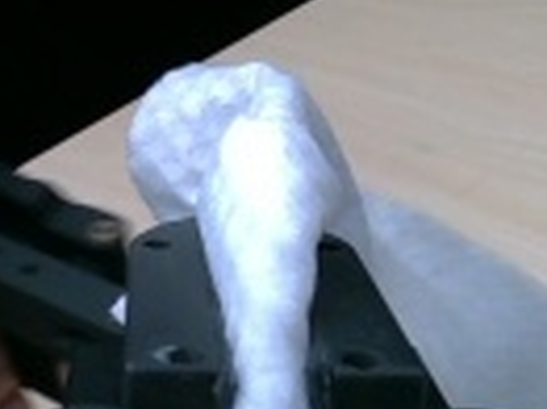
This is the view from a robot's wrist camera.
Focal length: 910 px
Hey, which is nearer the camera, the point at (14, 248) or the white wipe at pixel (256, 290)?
The white wipe at pixel (256, 290)
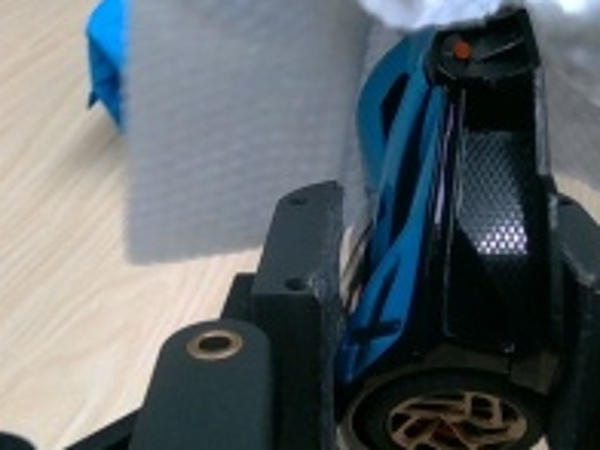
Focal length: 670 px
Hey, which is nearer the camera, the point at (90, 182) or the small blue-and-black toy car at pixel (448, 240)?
The small blue-and-black toy car at pixel (448, 240)
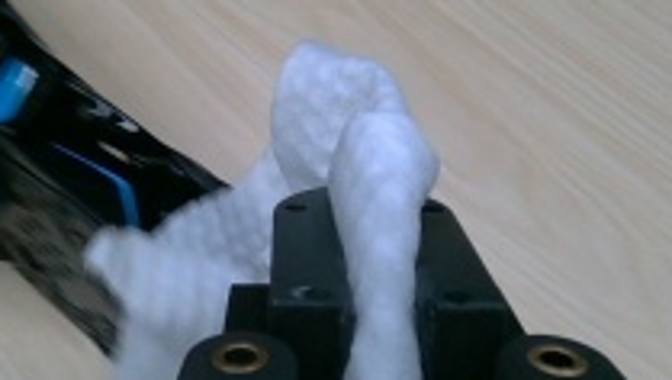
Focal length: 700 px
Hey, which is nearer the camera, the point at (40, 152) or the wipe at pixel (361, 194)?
The wipe at pixel (361, 194)
